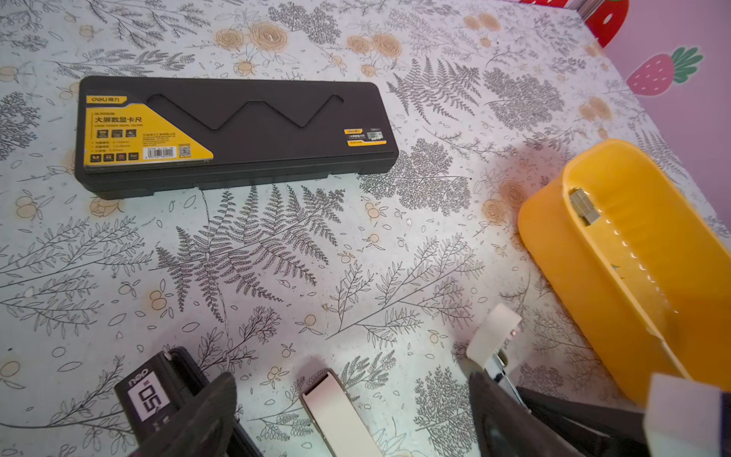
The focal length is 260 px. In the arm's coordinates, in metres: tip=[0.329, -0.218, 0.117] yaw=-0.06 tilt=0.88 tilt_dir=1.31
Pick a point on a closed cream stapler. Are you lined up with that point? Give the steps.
Closed cream stapler: pixel (336, 408)
Spot straight below the gripper: (319, 370)
Gap right in the image ≈ 0.008 m
Gap up in the image ≈ -0.019 m
Image right, in the arm's axes = (cos(yaw), sin(yaw)) = (cos(-0.06), sin(-0.06)) = (0.998, -0.060)
Image up, in the arm's axes = (-sin(yaw), cos(yaw)) = (0.060, 0.998)
Move = gap right × image right + gap up × image up = 0.008 × (0.998, -0.060) + (-0.019) × (0.060, 0.998) = (0.007, -0.019) m
Goal = tip + move = (0.329, -0.218) + (0.007, -0.019) = (0.336, -0.237) m
Length of the move = √(0.007² + (-0.019)²) = 0.02025 m
Lined up (within 0.02 m)? 0.02025 ≥ 0.02, so no
